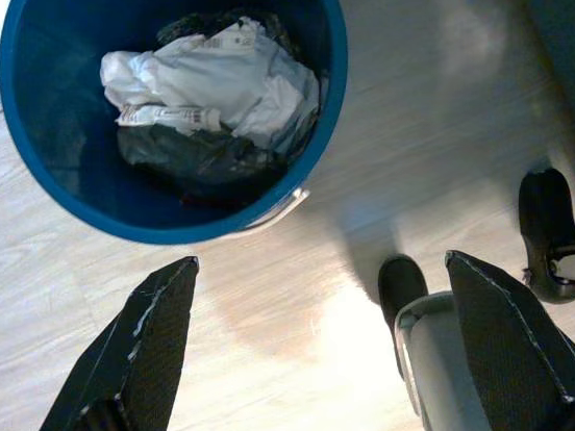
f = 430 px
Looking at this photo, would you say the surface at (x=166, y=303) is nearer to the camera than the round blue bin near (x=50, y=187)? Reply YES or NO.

YES

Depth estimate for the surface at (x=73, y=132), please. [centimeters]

46.6

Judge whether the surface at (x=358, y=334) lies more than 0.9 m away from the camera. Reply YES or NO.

NO

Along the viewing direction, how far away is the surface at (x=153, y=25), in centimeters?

54.7

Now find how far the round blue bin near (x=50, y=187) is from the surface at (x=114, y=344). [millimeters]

347

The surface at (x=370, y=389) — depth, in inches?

25.3

